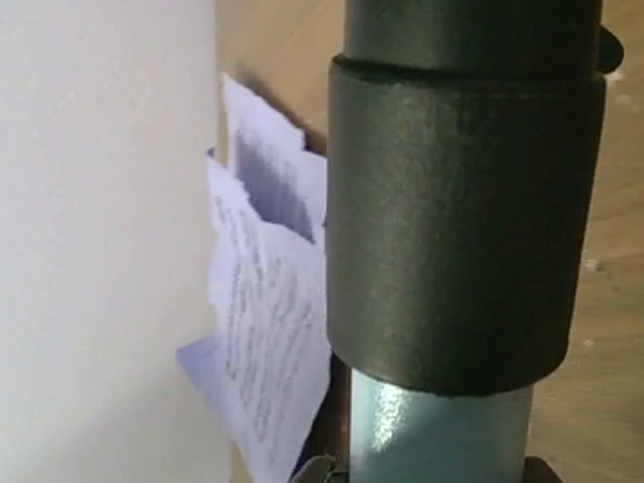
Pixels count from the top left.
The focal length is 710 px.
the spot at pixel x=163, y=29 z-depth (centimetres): 74.4
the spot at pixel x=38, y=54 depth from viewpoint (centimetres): 70.8
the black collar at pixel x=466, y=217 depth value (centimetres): 6.2
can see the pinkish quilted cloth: nope
